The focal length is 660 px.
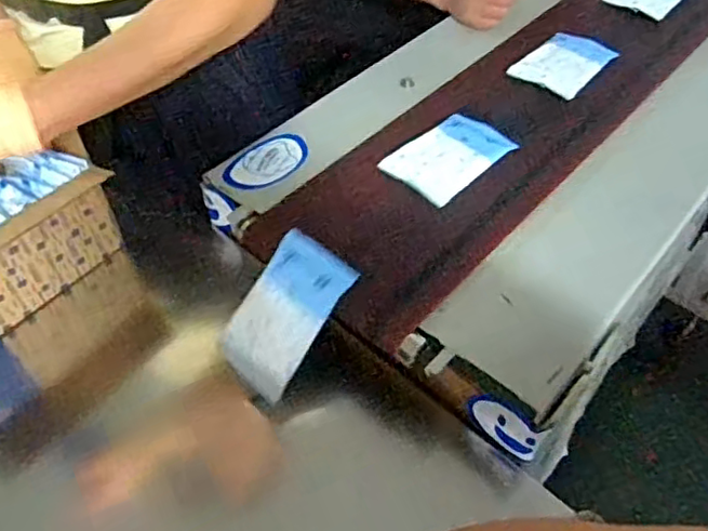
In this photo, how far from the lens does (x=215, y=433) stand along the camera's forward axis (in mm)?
1140

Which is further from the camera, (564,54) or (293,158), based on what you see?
(564,54)

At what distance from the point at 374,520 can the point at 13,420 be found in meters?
0.643

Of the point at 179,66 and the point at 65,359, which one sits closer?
the point at 179,66

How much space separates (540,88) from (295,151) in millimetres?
315

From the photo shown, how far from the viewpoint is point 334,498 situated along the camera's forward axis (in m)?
1.160

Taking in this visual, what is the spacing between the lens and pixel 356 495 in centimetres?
115.4

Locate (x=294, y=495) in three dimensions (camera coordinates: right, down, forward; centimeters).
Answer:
(-10.1, 39.4, 116.5)

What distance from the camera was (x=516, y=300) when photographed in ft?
1.960

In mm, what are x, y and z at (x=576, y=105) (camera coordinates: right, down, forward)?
(262, -188, 759)

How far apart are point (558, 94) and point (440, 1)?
0.827 ft

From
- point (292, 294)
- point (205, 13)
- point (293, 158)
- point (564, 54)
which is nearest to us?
point (205, 13)

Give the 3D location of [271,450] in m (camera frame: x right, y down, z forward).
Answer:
(-0.139, 0.314, 1.154)

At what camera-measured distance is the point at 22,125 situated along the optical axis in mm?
480

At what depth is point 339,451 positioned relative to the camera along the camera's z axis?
3.776 feet

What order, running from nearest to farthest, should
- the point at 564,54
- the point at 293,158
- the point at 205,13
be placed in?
the point at 205,13, the point at 293,158, the point at 564,54

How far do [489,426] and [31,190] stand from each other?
488mm

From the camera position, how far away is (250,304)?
0.619 metres

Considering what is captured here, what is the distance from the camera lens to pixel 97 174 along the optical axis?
653 millimetres

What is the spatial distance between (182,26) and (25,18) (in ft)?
0.701

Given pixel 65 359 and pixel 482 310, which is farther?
pixel 65 359

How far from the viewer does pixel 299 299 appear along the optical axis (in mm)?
600

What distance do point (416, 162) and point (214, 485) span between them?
0.721 metres
